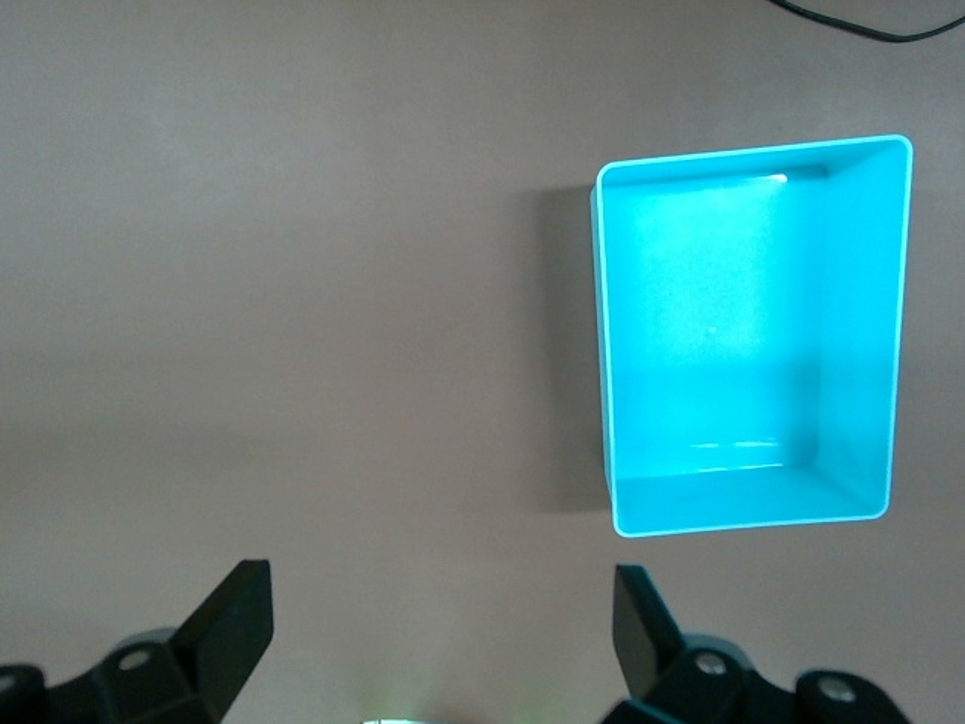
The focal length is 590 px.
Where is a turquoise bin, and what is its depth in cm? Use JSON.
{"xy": [858, 303], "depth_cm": 51.6}
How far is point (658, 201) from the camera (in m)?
0.552
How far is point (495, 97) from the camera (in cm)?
53.3
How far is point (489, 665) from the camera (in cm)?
67.4
